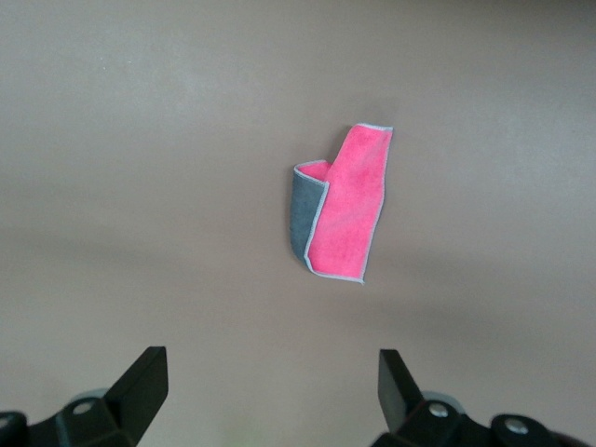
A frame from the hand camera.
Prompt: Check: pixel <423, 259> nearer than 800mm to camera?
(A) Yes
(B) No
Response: (A) Yes

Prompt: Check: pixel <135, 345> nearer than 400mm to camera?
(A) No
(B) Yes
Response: (A) No

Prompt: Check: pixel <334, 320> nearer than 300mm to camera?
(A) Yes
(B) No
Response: (B) No

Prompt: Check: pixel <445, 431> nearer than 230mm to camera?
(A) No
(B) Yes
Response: (B) Yes

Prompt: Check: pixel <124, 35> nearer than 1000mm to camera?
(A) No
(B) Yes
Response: (B) Yes

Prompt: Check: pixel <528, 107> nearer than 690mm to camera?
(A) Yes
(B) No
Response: (A) Yes

